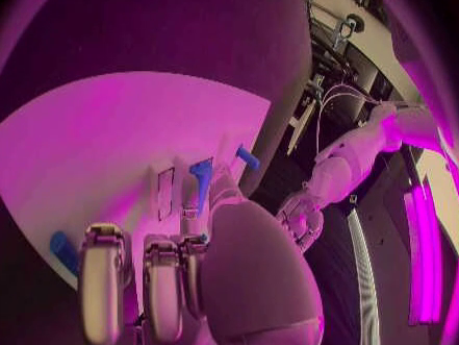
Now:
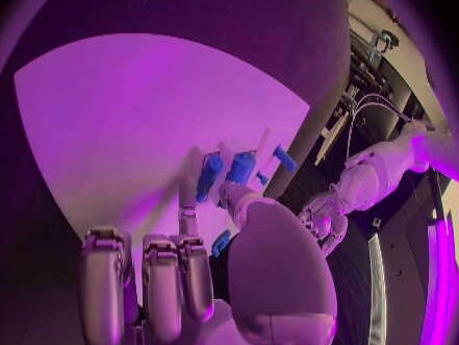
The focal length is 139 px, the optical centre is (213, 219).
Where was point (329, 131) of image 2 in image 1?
[298, 121]
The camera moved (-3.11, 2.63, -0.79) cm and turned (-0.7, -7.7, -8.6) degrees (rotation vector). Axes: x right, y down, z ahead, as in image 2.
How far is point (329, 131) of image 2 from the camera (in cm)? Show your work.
Same point in image 1: (298, 121)
Lens distortion: too large to triangulate
Depth ≈ 100.3 cm
